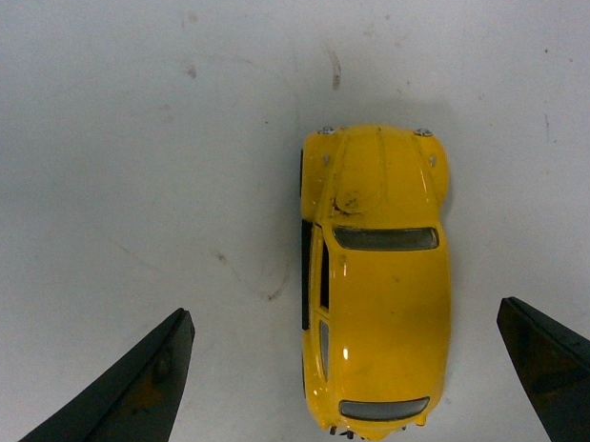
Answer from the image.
Which one is more distant from the lens: the surface at (338,261) or the white tabletop near (136,135)? The white tabletop near (136,135).
Compute the norm of the vector from the white tabletop near (136,135) to the surface at (352,105). 76 millimeters.
Depth to the surface at (2,342), please. 126 millimeters.
Find the depth of the surface at (418,366). 101 millimeters.
I'd like the distance from the camera to the surface at (352,105). 138 millimeters.
Depth reading at the surface at (198,350)? 133 millimeters.
What is the distance between the camera and the surface at (578,112)? 149 millimeters.
What's the distance from my viewpoint to the surface at (259,314)? 133 millimeters.
